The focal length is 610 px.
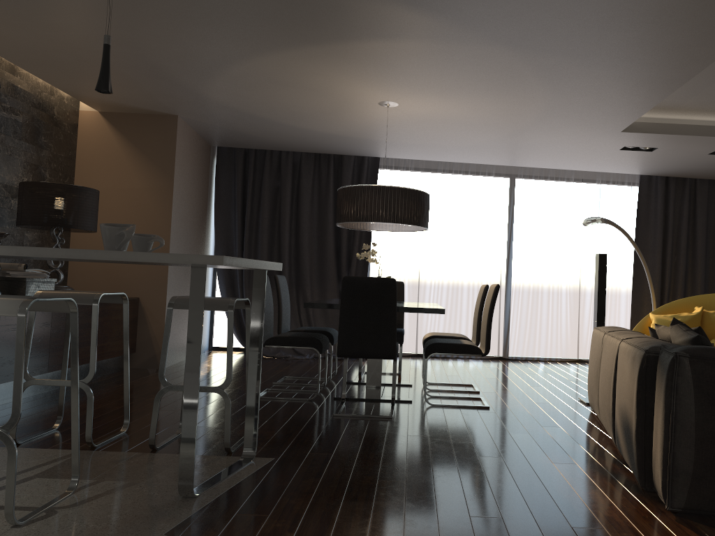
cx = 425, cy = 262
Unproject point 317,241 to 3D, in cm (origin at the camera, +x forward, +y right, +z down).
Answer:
(780, -137, -26)

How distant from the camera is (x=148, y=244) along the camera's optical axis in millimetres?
2936

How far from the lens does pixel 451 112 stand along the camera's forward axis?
18.2ft

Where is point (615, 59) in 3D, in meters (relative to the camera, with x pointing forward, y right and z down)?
(4.14, 1.28, -1.36)

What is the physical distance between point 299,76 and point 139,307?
2884 mm

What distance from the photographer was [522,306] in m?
8.24

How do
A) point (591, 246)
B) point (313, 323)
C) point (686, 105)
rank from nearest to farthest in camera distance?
point (686, 105) → point (313, 323) → point (591, 246)

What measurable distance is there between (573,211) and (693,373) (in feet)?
19.5

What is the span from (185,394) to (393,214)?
2.72 metres

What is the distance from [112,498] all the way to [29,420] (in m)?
1.67

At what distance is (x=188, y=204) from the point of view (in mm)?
6596

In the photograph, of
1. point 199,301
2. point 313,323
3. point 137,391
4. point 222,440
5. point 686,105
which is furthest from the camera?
point 313,323

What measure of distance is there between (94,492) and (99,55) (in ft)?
10.9

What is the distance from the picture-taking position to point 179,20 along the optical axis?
383 cm

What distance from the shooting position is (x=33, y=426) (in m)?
3.57

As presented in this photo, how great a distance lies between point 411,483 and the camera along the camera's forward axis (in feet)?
9.33

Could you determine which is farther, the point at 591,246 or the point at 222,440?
the point at 591,246

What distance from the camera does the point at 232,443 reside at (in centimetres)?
339

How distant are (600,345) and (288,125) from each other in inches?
150

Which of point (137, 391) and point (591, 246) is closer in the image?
point (137, 391)

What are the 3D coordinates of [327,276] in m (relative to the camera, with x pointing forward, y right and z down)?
(7.75, -1.24, 0.19)

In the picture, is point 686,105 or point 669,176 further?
point 669,176

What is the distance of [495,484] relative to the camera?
2.89 m
